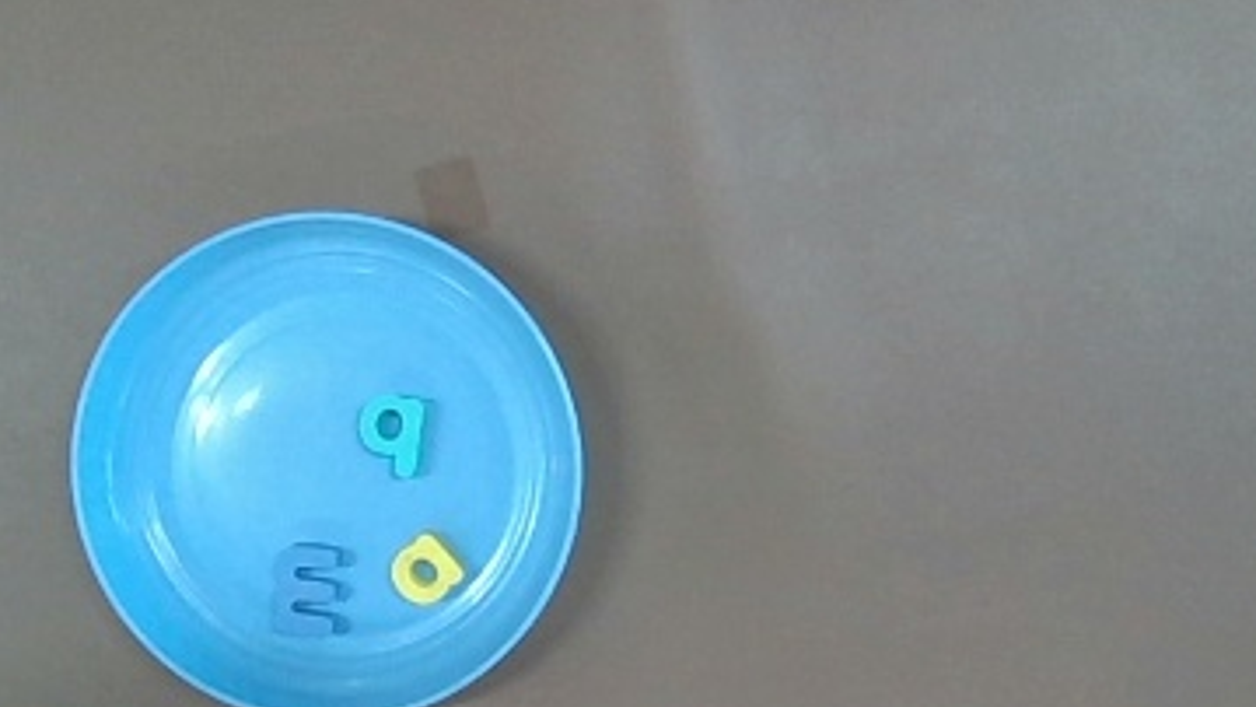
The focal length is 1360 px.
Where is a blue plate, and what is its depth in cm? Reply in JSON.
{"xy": [204, 460], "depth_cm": 54.1}
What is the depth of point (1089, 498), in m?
0.540
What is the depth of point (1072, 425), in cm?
53.9
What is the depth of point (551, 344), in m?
0.543
